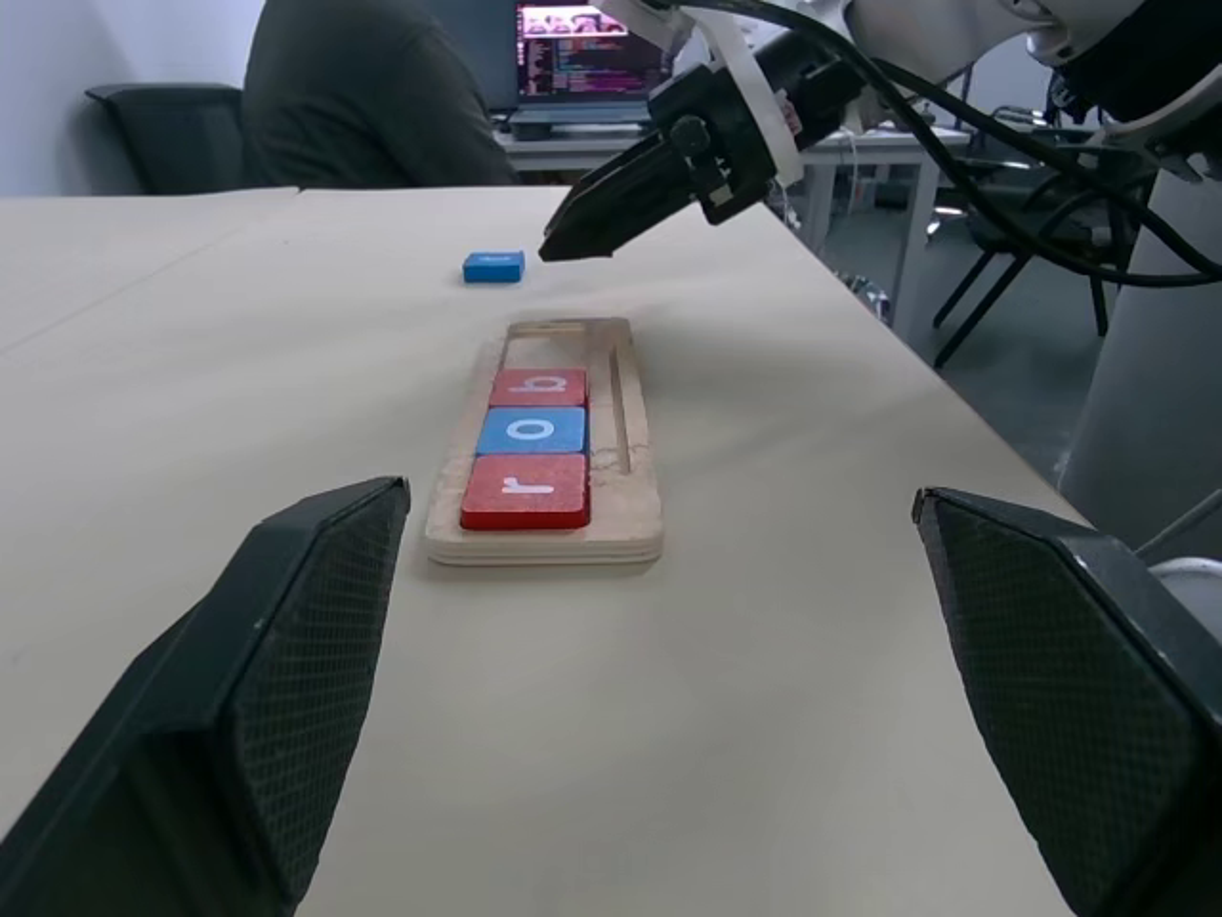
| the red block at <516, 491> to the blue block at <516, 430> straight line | 3.5 centimeters |
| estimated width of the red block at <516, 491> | 3.2 centimeters |
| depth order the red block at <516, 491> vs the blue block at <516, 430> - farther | The blue block |
